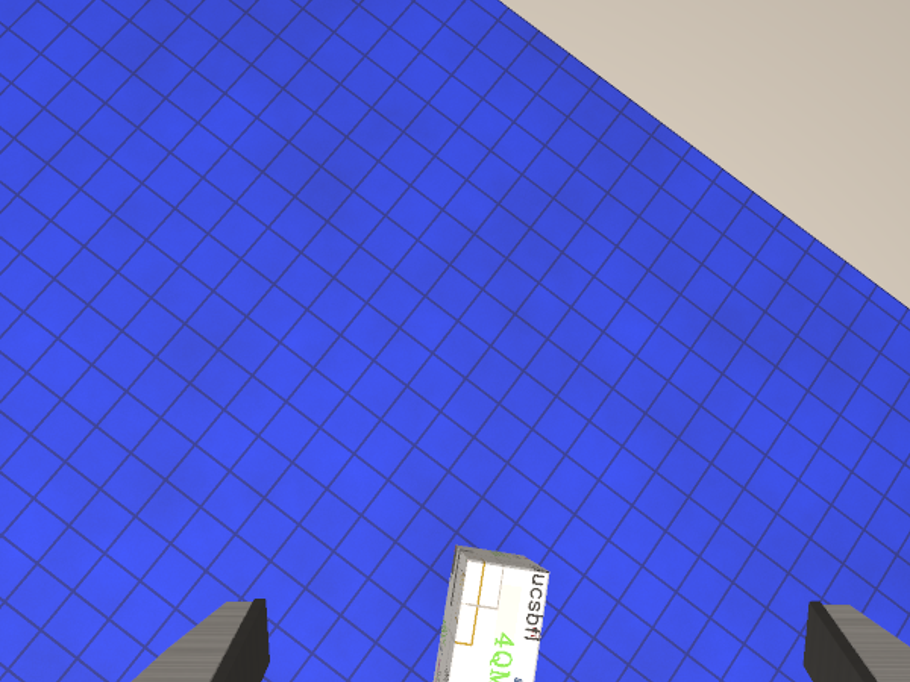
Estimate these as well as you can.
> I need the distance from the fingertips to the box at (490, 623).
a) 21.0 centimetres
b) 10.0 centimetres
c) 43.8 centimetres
a
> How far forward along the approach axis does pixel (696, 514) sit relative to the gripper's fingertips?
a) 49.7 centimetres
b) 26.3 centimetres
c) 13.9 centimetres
b
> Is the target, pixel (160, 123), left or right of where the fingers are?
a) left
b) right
a
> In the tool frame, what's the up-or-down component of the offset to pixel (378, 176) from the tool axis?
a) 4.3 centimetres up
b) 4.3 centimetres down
a
